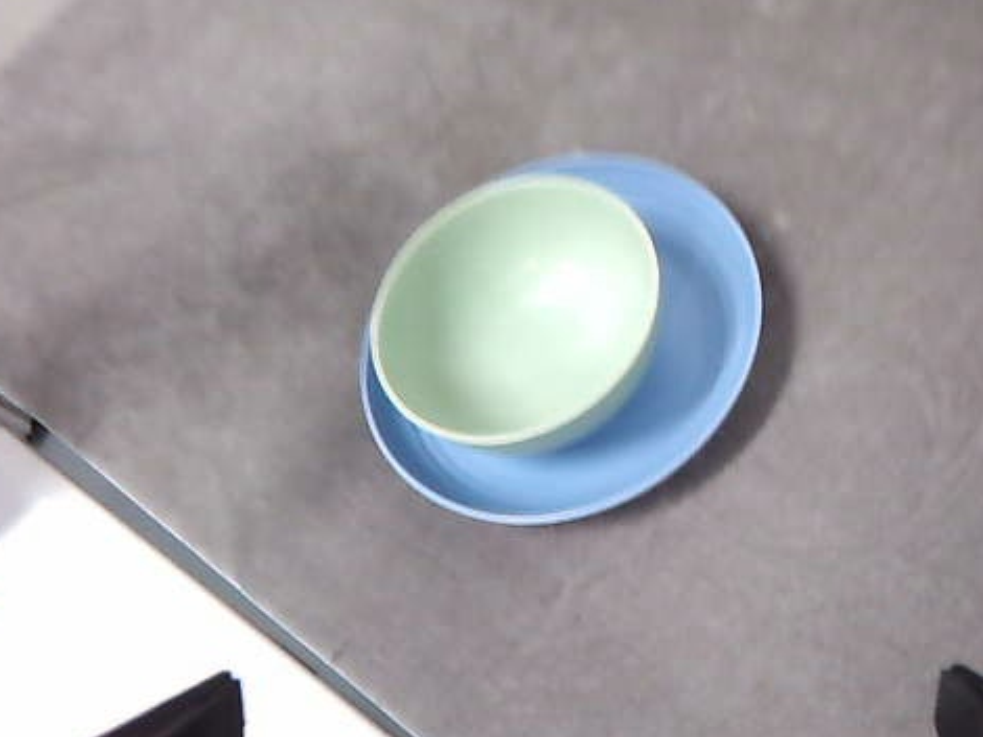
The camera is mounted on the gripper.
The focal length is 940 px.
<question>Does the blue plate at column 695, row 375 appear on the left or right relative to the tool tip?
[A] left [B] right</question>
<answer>[B]</answer>
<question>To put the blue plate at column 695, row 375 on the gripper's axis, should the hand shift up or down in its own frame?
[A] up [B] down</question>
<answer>[B]</answer>
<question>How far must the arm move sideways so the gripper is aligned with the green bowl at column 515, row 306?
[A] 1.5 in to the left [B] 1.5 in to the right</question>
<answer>[A]</answer>
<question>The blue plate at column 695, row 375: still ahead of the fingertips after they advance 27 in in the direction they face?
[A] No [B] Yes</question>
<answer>[A]</answer>
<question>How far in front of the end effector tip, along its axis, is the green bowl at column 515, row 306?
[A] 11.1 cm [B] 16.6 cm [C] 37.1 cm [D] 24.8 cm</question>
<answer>[C]</answer>
